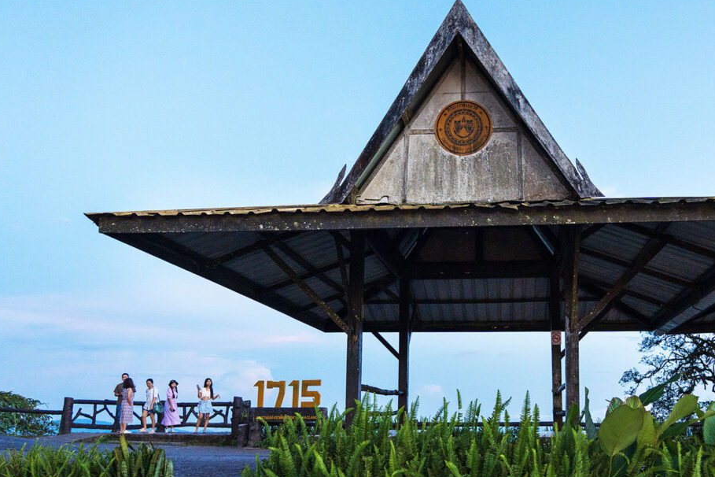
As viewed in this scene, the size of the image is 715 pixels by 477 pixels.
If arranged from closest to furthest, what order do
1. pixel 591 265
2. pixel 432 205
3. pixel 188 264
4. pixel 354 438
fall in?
pixel 354 438 → pixel 432 205 → pixel 188 264 → pixel 591 265

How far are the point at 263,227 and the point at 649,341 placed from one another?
19517 millimetres

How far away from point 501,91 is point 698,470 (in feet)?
27.7

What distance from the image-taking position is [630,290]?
14182 millimetres

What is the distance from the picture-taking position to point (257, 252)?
11242mm

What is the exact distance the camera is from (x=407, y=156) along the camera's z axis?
11.1 metres

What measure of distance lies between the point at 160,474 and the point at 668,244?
305 inches

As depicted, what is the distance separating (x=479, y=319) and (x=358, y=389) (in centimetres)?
743

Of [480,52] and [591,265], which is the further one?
[591,265]

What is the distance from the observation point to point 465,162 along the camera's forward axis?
35.9ft

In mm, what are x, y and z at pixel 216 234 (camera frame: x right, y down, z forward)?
(-2018, -63, 10123)

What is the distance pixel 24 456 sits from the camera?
26.3 ft

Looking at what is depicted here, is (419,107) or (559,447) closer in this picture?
(559,447)

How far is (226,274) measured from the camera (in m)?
11.5

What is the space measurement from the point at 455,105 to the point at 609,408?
840 cm

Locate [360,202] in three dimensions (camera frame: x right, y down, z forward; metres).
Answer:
(0.05, -0.57, 11.18)

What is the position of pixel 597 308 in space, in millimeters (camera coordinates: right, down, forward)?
(3148, 913, 9199)

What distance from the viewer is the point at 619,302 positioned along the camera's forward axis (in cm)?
1522

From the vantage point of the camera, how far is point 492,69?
10965mm

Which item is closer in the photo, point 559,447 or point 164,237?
point 559,447

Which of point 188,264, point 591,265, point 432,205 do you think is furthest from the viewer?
point 591,265

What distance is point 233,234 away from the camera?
10.4m

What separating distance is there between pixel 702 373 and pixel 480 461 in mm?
23021
